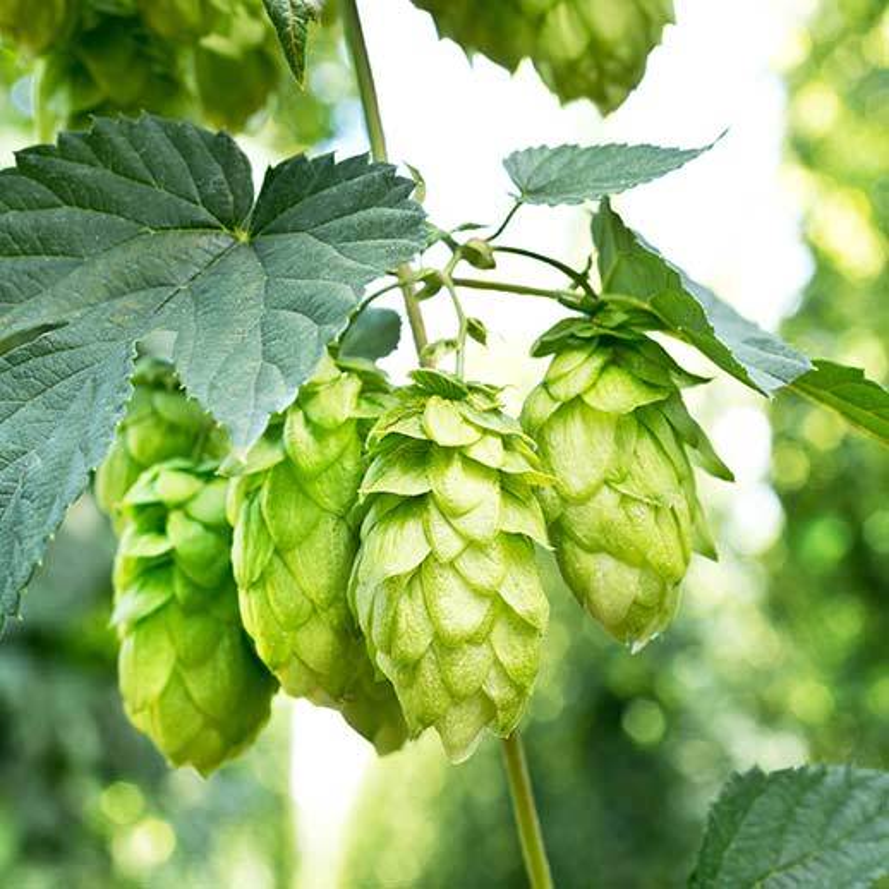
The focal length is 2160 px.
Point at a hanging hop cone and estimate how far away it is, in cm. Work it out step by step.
Position in the image: (311, 550)
Edges: (321, 364), (325, 704)
Size in the image = √((325 − 321)² + (704 − 364)²) = 340 px
True size ≈ 4.9 cm
Distance = focal length × true size / size in the image = 2160 × 4.9 / 340 = 31.1 cm
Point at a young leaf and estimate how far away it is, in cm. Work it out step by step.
Position in the image: (690, 309)
Edges: (592, 232), (792, 381)
Size in the image = √((792 − 592)² + (381 − 232)²) = 249 px
True size ≈ 3.7 cm
Distance = focal length × true size / size in the image = 2160 × 3.7 / 249 = 32.1 cm
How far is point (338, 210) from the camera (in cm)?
30.5
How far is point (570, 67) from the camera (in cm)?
34.5
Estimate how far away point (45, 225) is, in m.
0.312
